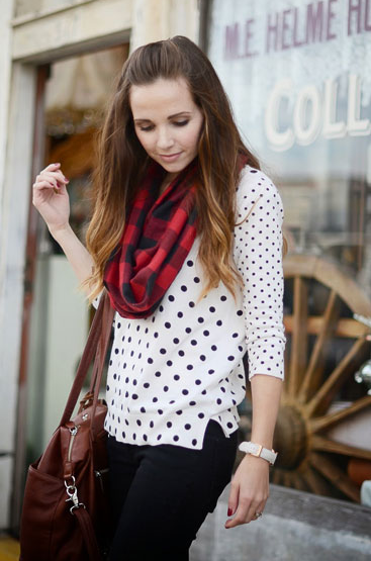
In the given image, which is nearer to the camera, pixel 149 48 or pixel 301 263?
pixel 149 48

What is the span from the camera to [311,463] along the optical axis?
320 cm

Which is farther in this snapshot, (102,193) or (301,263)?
(301,263)

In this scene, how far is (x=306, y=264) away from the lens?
10.7ft

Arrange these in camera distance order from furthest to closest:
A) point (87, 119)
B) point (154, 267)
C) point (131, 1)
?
point (87, 119), point (131, 1), point (154, 267)

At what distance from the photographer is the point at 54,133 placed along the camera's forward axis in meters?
4.69

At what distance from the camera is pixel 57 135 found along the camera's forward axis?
4.70m

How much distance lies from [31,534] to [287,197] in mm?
1858

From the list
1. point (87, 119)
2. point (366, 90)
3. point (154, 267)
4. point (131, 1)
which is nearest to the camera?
point (154, 267)

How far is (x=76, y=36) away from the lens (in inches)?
161

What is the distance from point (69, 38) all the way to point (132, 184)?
235 centimetres

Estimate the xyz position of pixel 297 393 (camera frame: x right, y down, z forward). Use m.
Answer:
(0.46, 0.46, 3.28)

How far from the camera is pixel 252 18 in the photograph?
3.46m

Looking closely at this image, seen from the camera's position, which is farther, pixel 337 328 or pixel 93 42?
pixel 93 42

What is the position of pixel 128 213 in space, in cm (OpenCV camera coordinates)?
(-14, -17, 200)

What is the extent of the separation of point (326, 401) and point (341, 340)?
0.26 m

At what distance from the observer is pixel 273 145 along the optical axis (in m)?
3.38

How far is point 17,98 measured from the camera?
14.8 ft

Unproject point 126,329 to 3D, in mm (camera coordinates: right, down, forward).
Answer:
(-143, 118, 1958)

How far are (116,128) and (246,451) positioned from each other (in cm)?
84

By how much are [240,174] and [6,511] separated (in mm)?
3239

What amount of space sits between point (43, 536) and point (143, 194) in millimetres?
868

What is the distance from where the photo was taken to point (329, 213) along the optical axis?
126 inches
